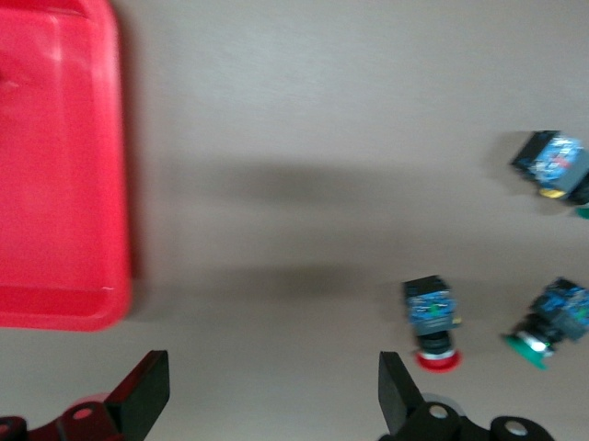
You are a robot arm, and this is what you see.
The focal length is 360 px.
approach-axis distance from the fingertips to the red tray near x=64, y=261 (mm) ... 142
Up or down in image to aim the fingers at the red tray ... up
left or right from the fingertips to the red tray ... left
